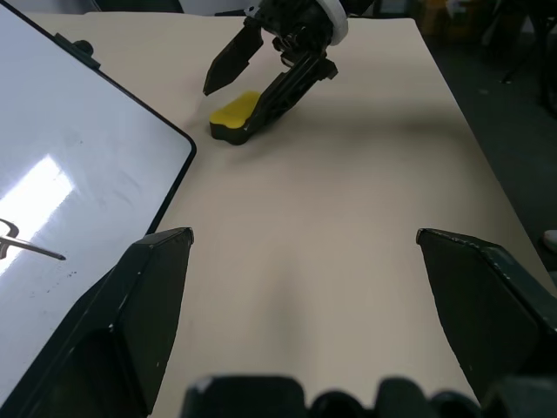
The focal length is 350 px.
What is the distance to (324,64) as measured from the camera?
0.282 m

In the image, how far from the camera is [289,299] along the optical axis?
0.643 ft

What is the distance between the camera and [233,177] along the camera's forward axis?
0.273 metres

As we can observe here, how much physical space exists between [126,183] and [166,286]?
0.163 metres

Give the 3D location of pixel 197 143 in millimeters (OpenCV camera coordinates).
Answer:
(-72, -60, 306)

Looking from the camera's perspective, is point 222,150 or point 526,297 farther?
point 222,150

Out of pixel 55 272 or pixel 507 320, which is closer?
pixel 507 320

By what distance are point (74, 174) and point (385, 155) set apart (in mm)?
230

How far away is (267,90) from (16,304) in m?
0.216

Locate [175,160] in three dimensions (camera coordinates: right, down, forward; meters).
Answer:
(-0.079, -0.038, 0.264)

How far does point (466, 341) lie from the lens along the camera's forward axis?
0.077 meters

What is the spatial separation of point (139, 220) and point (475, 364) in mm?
194

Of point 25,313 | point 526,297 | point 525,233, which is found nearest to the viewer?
point 526,297

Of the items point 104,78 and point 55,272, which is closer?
point 55,272

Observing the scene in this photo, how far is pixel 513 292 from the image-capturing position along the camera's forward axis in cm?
6.4

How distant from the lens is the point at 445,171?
0.277m

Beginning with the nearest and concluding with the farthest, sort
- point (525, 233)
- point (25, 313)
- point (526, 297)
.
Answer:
point (526, 297) → point (25, 313) → point (525, 233)

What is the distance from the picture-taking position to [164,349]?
77 mm

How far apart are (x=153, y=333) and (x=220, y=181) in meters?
0.205

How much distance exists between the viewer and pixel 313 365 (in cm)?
16.9

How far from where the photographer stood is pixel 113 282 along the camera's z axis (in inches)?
2.56

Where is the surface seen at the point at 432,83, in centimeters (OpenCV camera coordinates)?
(17.4, -14.5, 38.7)

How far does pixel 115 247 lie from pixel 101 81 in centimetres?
13.0
